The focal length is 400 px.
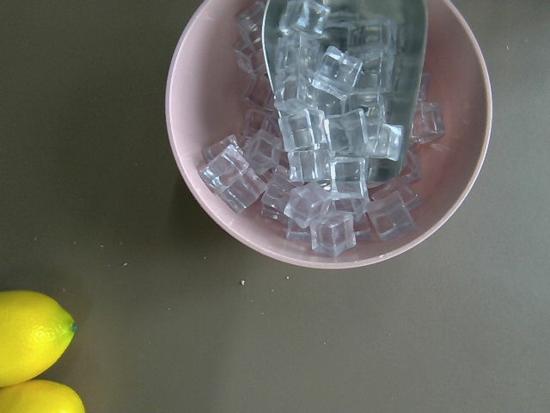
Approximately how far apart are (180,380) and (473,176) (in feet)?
0.88

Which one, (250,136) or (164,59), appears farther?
(164,59)

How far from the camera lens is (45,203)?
1.094ft

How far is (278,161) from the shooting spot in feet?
0.92

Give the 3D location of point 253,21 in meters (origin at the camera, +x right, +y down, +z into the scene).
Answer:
(-0.015, -0.126, 0.273)

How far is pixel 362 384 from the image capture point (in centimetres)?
32.8

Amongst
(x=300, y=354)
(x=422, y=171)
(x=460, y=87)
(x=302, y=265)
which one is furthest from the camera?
(x=300, y=354)

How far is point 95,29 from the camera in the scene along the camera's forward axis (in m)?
0.34

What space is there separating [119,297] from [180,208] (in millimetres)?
89

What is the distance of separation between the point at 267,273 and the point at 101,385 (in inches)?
6.46

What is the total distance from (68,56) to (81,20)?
34 mm

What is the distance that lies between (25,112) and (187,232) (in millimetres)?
173

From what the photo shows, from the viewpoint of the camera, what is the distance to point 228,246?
33.3cm

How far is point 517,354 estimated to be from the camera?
331 mm

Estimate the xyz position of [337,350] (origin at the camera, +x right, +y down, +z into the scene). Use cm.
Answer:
(5.1, 12.0, 32.9)

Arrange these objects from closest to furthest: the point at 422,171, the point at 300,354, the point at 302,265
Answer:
the point at 302,265
the point at 422,171
the point at 300,354

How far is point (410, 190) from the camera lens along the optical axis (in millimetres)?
273

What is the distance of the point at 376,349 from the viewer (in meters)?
0.33

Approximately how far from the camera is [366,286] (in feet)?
1.09

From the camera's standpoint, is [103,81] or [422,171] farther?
[103,81]

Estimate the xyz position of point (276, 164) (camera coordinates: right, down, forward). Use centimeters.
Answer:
(0.0, -2.9, 28.0)

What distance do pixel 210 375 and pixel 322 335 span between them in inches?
3.87
